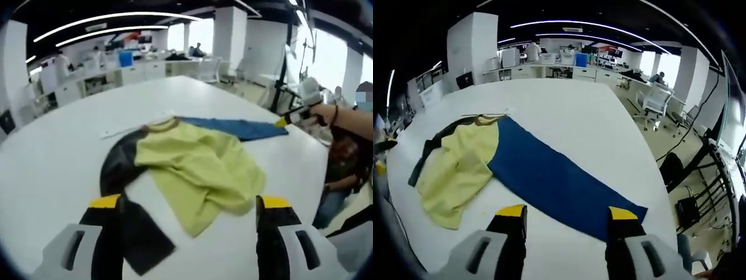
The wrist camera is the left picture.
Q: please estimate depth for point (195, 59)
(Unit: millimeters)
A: roughly 2594 millimeters
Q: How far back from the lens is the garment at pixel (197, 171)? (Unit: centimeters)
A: roughly 29.2 centimeters
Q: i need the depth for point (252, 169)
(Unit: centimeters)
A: roughly 31.5 centimeters
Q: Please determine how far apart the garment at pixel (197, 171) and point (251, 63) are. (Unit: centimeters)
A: roughly 506.0 centimeters
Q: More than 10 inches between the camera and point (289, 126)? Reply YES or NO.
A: YES
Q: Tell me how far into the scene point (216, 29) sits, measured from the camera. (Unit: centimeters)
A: roughly 339.1 centimeters
